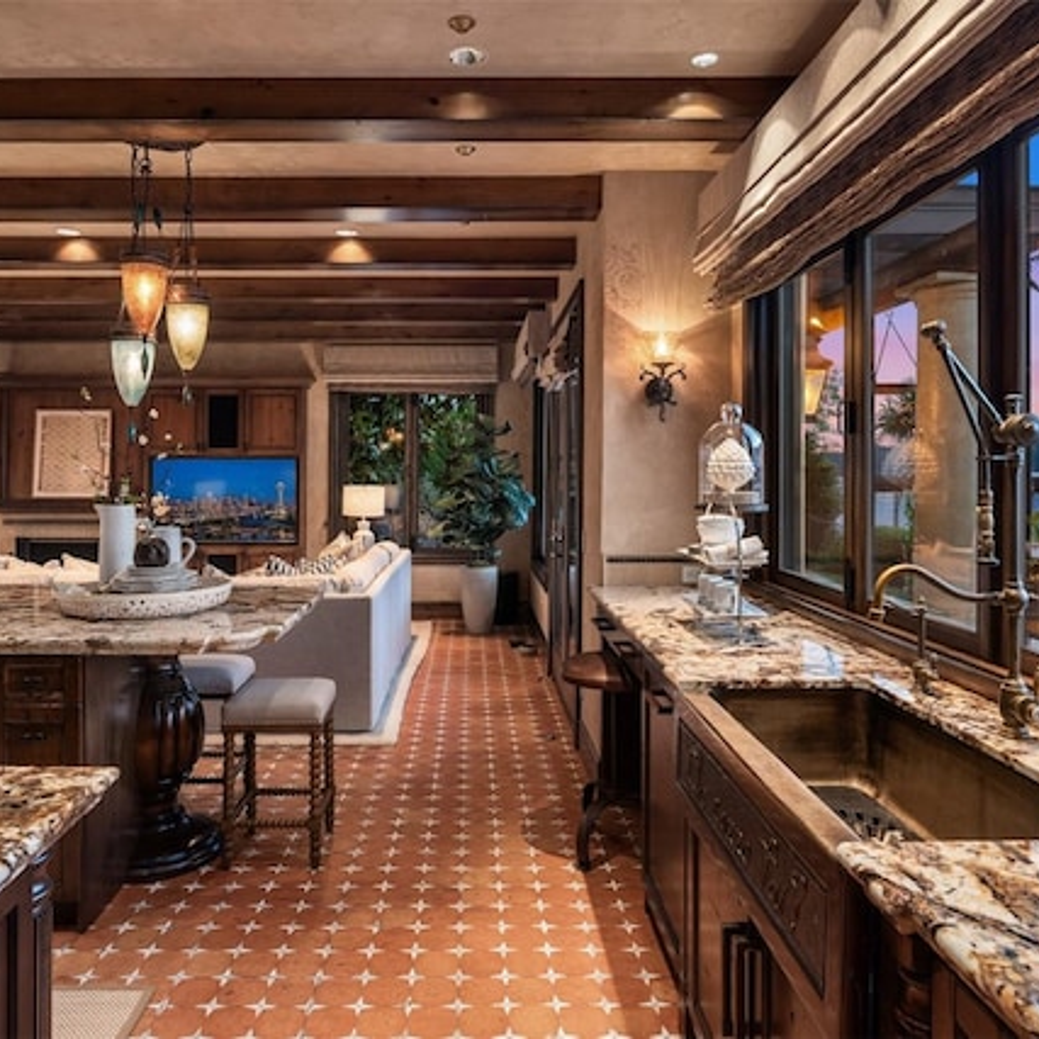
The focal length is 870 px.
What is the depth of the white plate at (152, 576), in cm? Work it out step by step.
Edges: (108, 583), (198, 580)
Physical size ≈ 30.8 cm
Apparent size = √((198 − 108)² + (583 − 580)²) = 90 px
Depth = focal length × physical size ÷ apparent size = 870 × 30.8 ÷ 90 = 297.7 cm
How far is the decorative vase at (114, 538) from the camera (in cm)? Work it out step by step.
Edges: (104, 502), (108, 583)
Physical size ≈ 28.3 cm
Apparent size = √((108 − 104)² + (583 − 502)²) = 81 px
Depth = focal length × physical size ÷ apparent size = 870 × 28.3 ÷ 81 = 304.0 cm
